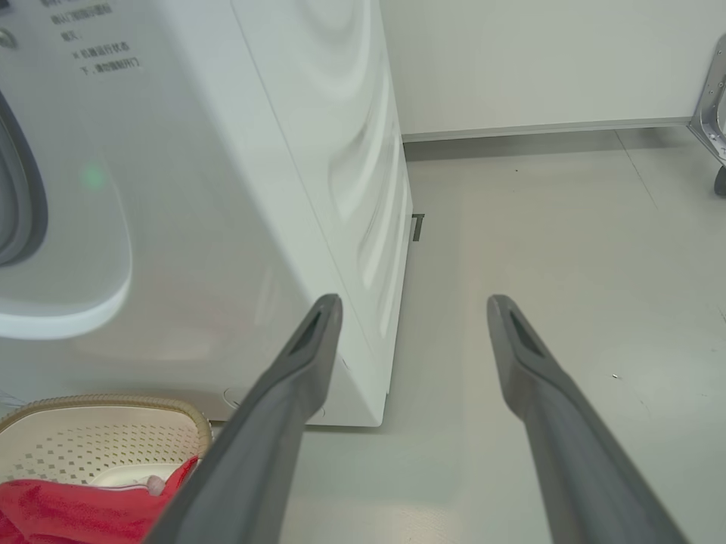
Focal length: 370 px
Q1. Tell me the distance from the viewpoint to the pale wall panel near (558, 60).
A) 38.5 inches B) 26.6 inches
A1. B

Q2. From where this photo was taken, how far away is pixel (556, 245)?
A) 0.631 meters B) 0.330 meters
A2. A

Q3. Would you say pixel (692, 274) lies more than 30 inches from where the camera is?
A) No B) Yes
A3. A

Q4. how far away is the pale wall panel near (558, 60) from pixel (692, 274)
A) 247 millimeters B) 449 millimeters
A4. B

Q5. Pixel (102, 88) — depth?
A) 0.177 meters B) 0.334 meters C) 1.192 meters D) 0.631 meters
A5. A

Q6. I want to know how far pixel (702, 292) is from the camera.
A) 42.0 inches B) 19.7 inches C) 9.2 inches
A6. B

